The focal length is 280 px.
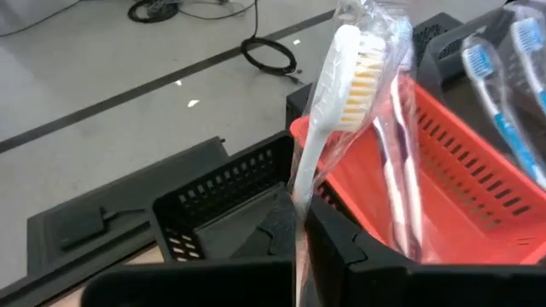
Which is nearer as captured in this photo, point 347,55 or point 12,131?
point 347,55

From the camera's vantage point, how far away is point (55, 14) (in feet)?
6.028

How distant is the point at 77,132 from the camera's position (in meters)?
1.323

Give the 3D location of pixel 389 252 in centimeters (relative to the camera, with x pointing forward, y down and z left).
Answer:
(6.3, 2.2, -2.6)

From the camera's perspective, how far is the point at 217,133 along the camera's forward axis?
129.4 cm

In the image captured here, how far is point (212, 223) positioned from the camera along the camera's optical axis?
21.3cm

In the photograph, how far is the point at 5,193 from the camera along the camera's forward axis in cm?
116.0

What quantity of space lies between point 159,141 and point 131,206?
74.1 cm

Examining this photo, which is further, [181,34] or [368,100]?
[181,34]

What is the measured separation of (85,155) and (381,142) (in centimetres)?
141.4

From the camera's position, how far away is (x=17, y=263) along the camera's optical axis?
1.014 m

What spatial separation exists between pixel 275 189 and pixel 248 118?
112.6 centimetres

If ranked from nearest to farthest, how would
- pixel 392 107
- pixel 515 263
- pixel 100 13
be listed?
pixel 515 263, pixel 392 107, pixel 100 13

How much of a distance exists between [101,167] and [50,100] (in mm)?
581

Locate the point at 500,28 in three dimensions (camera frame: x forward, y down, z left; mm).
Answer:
(244, -114, -201)

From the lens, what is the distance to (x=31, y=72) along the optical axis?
1.553 m

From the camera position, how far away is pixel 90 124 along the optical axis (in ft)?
4.418

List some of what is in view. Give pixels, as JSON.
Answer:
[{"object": "clear wrapper", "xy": [342, 94]}]
